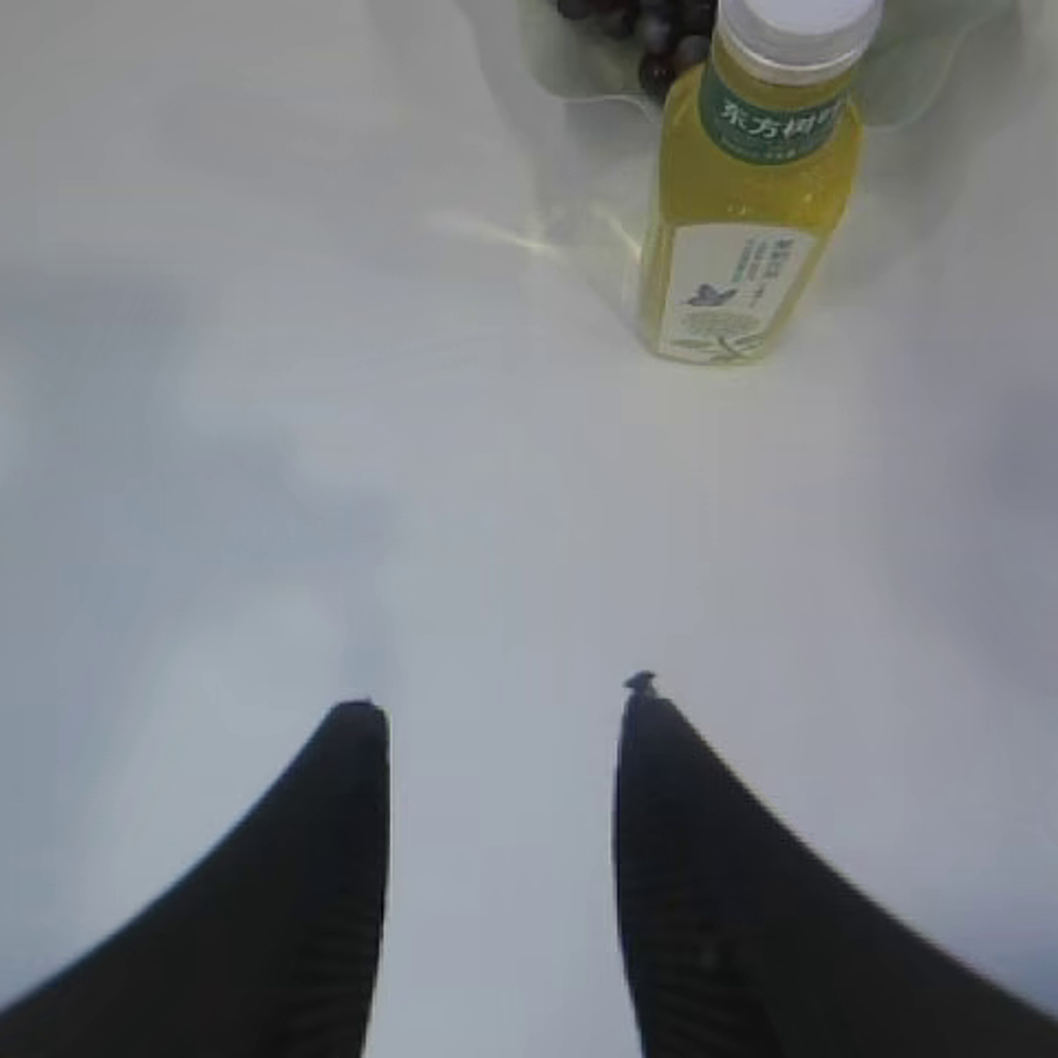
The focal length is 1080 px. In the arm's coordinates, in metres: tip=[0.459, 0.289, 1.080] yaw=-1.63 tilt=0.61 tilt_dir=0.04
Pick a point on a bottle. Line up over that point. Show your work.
Bottle: at (761, 133)
Going straight down, the gripper lands at: (540, 767)
Error right in the image ≈ 0.065 m
Error up in the image ≈ 0.176 m
Image right, in the arm's axes = (cos(yaw), sin(yaw)) = (cos(-1.63), sin(-1.63)) = (-0.059, -0.998)
Image up, in the arm's axes = (-sin(yaw), cos(yaw)) = (0.998, -0.059)
Move = error right * image right + error up * image up = 0.065 * (-0.059, -0.998) + 0.176 * (0.998, -0.059) = (0.172, -0.075) m
Goal = tip + move = (0.459, 0.289) + (0.172, -0.075) = (0.631, 0.214) m
Length of the move = sqrt(0.172^2 + (-0.075)^2) = 0.188 m
Lined up already (within 0.02 m)? 0.188 >= 0.02, so no
